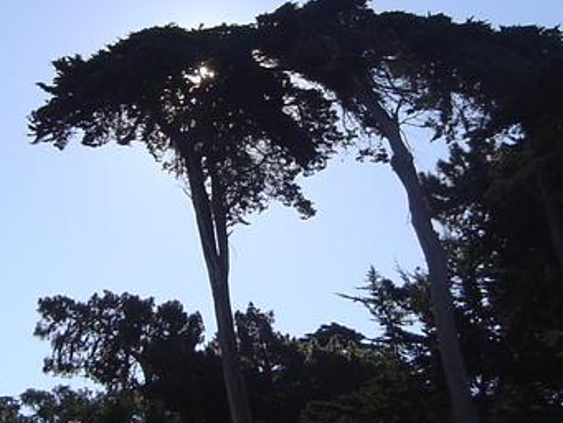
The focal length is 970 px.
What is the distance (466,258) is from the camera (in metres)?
24.6

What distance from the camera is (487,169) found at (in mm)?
23410

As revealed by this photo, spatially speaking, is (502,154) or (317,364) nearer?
(502,154)

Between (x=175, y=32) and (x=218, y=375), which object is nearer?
(x=175, y=32)

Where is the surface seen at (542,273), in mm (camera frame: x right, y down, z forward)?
(6049, 1424, 22855)

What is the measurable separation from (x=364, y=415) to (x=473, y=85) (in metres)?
7.53

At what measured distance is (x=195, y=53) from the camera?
21963mm

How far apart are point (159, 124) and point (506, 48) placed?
330 inches

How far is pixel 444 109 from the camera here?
21.2 meters

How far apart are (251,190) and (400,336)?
5102mm

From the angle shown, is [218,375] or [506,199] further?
[218,375]

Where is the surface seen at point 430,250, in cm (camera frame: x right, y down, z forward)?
(300, 77, 1981)

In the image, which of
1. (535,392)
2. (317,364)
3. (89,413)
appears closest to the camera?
(535,392)

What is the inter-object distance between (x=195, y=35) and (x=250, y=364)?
2091 centimetres

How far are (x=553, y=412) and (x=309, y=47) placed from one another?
9112mm

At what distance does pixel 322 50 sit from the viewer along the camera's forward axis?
833 inches

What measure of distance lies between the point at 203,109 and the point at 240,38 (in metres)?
2.11

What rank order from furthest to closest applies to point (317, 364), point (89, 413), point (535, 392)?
1. point (317, 364)
2. point (89, 413)
3. point (535, 392)

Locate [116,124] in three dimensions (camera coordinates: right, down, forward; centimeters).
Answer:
(-404, -212, 2352)

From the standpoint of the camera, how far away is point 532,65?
19146 millimetres

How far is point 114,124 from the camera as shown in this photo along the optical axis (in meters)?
23.5

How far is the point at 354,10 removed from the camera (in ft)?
69.5

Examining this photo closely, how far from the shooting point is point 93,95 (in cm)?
2208
